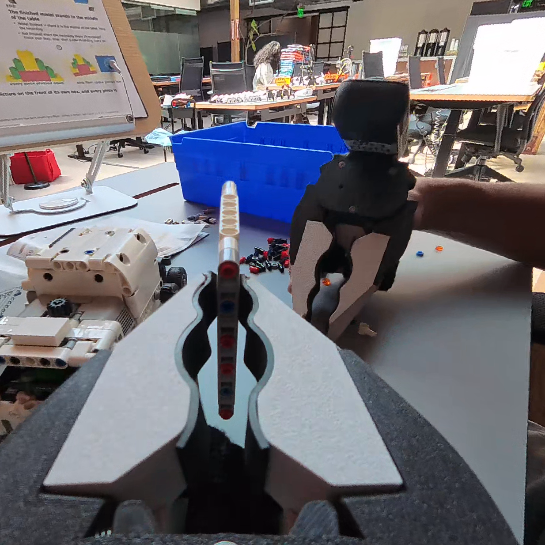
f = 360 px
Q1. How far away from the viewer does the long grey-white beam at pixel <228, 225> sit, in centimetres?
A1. Approximately 13.7 centimetres.

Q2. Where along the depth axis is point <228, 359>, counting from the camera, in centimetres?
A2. It's roughly 13.9 centimetres from the lens.

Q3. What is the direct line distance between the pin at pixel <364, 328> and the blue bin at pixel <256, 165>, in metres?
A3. 0.307 metres or so.

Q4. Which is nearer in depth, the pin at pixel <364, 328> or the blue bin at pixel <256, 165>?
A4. The pin is closer to the camera.

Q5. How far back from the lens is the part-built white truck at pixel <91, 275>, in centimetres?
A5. Depth: 20.1 centimetres.

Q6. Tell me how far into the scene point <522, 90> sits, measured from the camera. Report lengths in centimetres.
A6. Somewhere near 276.7 centimetres.

